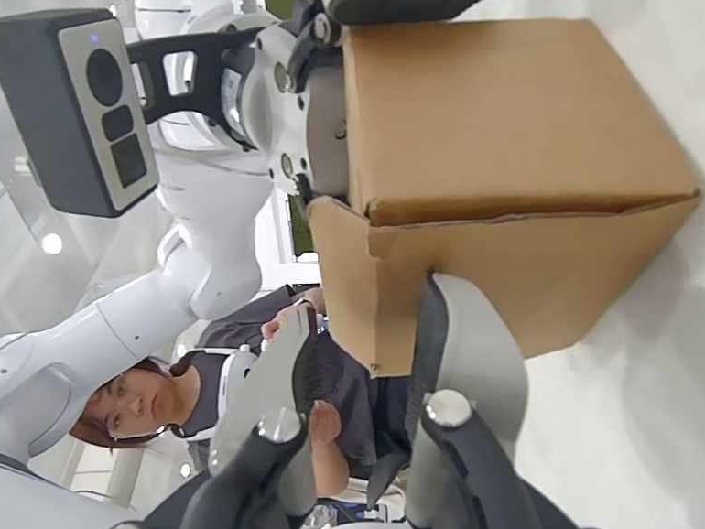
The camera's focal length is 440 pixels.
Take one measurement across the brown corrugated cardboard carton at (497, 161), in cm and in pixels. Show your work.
Actual size: about 11.1 cm
Edges: (477, 23), (525, 354)
Size in pixels = sqrt((525 - 477)^2 + (354 - 23)^2) = 334 px
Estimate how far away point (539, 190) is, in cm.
9.9
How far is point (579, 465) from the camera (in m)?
0.168
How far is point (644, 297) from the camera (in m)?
0.122
